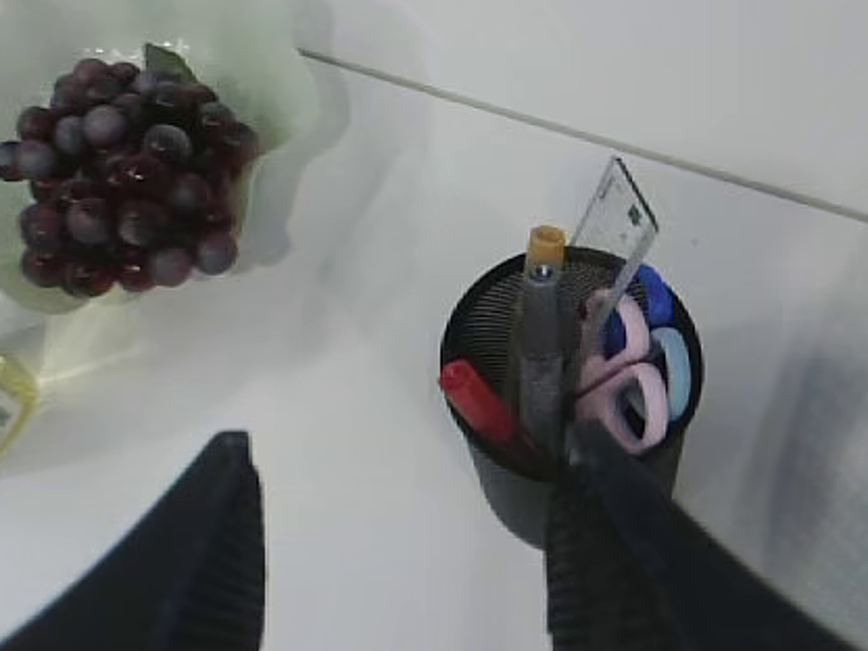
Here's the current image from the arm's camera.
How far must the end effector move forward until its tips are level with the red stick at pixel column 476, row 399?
roughly 158 mm
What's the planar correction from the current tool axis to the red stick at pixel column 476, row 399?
right by 25 mm; down by 96 mm
